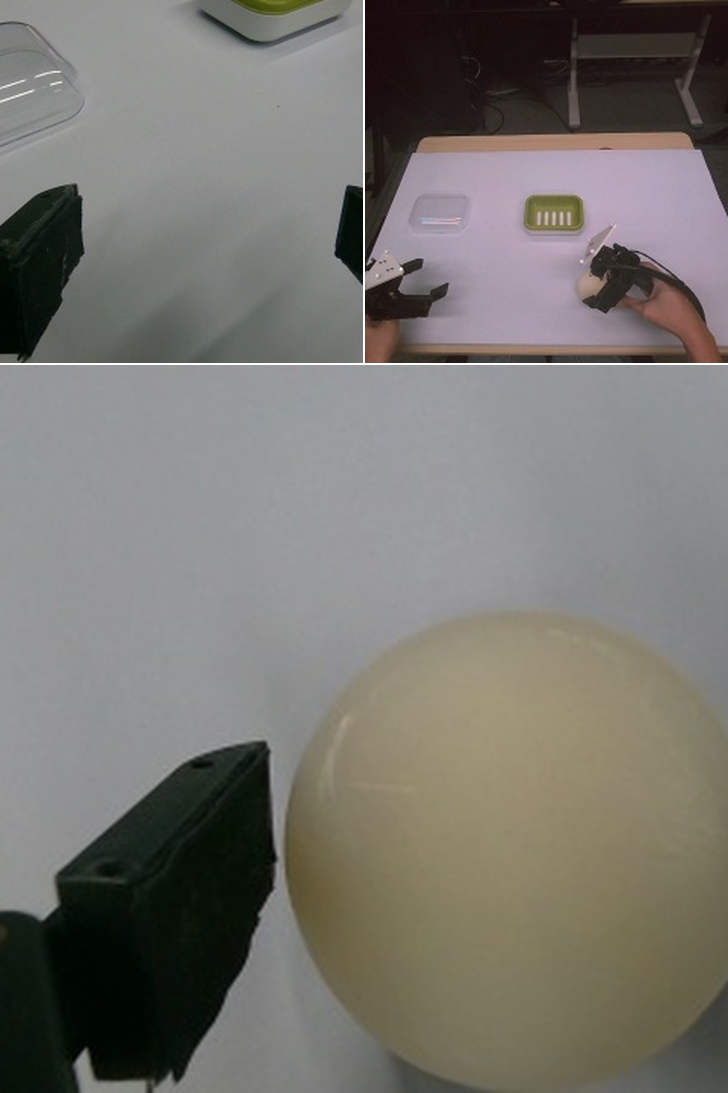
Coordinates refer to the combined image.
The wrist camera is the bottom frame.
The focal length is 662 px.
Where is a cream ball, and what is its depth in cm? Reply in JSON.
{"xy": [522, 848], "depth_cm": 7.3}
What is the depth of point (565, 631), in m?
0.081
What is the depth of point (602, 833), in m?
0.073
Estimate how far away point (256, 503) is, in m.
0.131
